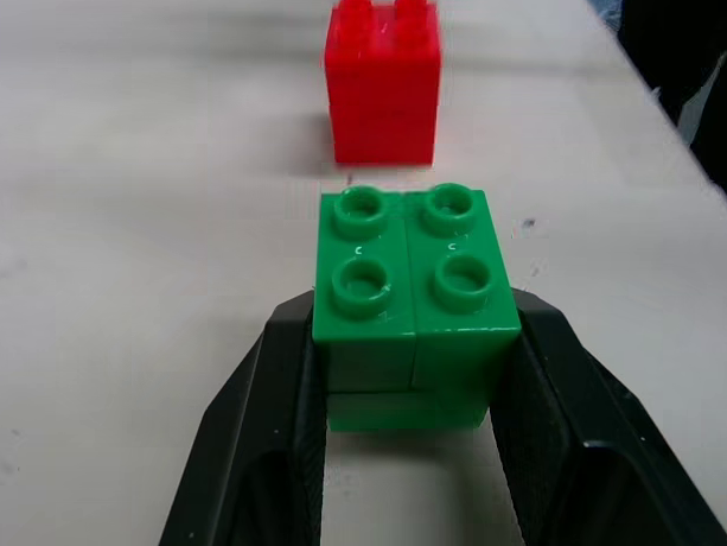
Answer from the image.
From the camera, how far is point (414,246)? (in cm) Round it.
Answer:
8 centimeters
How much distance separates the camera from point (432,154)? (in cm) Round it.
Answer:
14 centimeters
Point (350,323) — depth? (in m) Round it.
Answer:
0.07 meters
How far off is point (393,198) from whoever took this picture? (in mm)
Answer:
91 millimeters
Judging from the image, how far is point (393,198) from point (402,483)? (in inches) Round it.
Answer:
2 inches
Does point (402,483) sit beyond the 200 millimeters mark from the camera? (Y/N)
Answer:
N
